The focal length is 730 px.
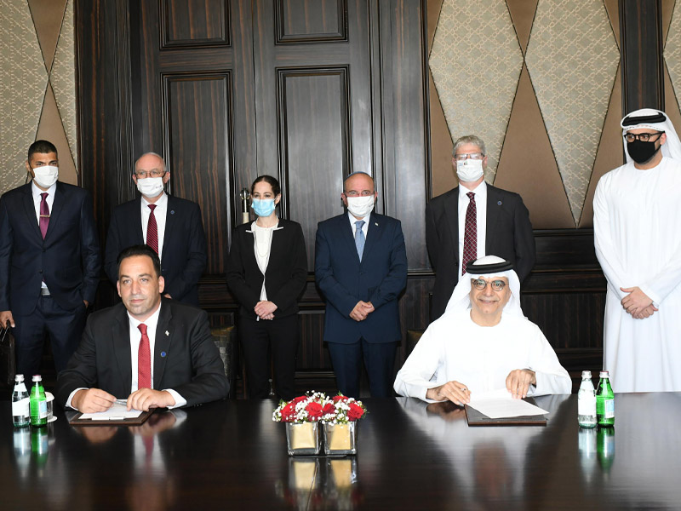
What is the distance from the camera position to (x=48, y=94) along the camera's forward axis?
5738 mm

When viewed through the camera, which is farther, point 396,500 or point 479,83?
point 479,83

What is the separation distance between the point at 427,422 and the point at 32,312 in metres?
3.16

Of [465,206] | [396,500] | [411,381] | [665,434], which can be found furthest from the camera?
[465,206]

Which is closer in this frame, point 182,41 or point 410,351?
point 410,351

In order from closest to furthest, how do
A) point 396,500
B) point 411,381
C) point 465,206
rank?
point 396,500 < point 411,381 < point 465,206

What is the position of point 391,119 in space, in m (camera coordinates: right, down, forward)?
(0.38, -1.03, 5.57)

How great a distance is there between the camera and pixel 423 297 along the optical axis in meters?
5.57

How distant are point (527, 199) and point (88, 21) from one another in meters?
3.64

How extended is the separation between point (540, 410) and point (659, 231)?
2228 millimetres

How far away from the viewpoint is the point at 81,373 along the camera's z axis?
2.93 m

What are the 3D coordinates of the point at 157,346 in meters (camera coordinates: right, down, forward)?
(-0.74, 0.37, 2.97)

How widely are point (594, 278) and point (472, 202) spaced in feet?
5.16

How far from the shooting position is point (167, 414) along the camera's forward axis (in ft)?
8.40

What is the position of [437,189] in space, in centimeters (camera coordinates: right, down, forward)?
(75, -51, 562)

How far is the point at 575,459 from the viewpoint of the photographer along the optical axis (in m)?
1.97

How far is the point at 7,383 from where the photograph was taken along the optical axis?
9.51 ft

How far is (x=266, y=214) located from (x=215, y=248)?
127 cm

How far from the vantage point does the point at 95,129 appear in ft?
18.5

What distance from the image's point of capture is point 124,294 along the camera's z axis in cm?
301

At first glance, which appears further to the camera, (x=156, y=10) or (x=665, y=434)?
(x=156, y=10)

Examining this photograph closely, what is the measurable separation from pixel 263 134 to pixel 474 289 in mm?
2952

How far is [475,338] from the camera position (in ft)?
10.2
